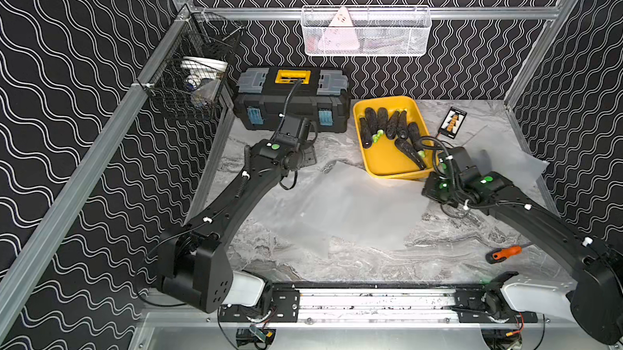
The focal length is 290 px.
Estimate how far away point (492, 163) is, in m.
1.009
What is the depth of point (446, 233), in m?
0.887
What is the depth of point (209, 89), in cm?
82.4
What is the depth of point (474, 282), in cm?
80.4
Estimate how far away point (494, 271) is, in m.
0.821
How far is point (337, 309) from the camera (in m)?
0.771
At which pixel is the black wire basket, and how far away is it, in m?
(187, 84), 0.861 m
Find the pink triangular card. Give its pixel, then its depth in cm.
(341, 35), 88.0 cm
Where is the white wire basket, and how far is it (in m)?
(339, 30), 0.937 m
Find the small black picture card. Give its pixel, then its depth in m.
(452, 123), 1.132 m
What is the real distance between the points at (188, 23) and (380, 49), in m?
0.600
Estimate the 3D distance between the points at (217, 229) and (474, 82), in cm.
108.2
